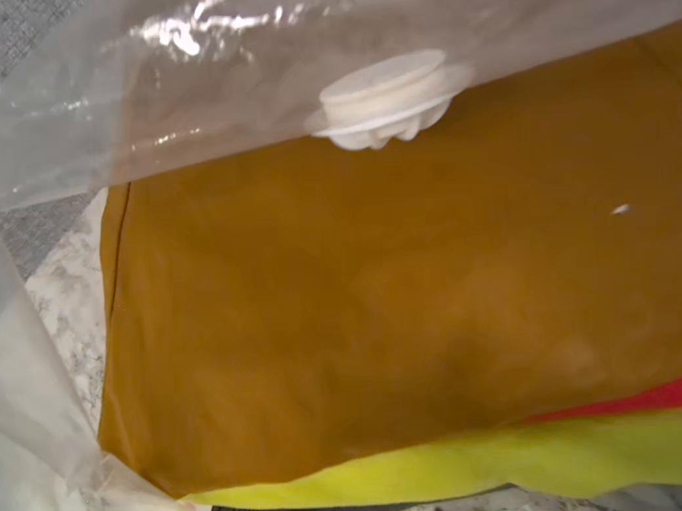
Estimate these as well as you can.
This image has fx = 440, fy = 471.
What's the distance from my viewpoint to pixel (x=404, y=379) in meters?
About 0.152 m

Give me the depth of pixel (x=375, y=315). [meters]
About 0.157 m

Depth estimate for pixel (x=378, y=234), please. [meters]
About 0.164 m

